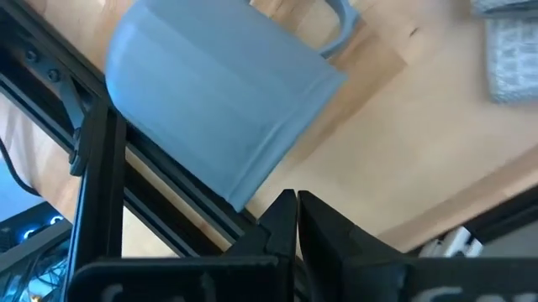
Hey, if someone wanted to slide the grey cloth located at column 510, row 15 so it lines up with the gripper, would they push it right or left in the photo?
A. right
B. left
B.
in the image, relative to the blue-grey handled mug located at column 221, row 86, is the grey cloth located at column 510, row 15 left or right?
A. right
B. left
A.
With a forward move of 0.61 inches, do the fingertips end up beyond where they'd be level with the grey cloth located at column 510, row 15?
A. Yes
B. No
B.
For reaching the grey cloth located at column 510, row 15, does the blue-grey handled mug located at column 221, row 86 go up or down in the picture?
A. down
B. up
B.
